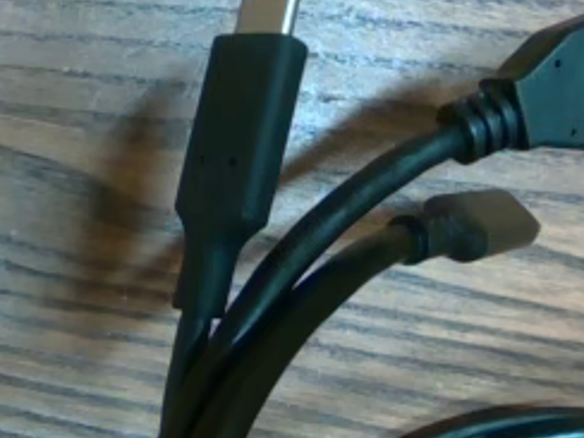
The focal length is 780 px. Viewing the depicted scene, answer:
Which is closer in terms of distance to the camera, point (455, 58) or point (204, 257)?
point (204, 257)

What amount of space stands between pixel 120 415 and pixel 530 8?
10.8cm

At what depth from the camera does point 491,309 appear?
155 mm

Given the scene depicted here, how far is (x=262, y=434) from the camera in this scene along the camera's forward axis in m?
0.147

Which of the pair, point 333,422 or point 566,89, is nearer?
point 566,89

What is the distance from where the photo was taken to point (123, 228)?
14.0cm

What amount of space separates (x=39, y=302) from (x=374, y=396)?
0.215ft

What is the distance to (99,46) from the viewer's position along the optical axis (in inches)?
5.45

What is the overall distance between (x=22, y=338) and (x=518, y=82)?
94 mm

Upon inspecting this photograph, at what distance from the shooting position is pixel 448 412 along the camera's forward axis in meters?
0.154

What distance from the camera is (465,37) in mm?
152

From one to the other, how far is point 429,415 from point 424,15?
2.96 inches

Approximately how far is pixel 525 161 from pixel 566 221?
0.014m

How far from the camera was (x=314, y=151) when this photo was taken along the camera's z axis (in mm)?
147

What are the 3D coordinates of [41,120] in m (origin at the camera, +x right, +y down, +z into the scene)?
(-0.045, -0.018, 0.137)

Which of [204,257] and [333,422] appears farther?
[333,422]

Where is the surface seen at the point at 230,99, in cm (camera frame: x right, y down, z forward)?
(-0.9, -1.6, 10.8)

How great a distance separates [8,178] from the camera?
0.136m

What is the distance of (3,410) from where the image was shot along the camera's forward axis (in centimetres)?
13.7

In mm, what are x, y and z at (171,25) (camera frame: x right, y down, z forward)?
(-22, -35, 141)

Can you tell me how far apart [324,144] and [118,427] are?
65mm
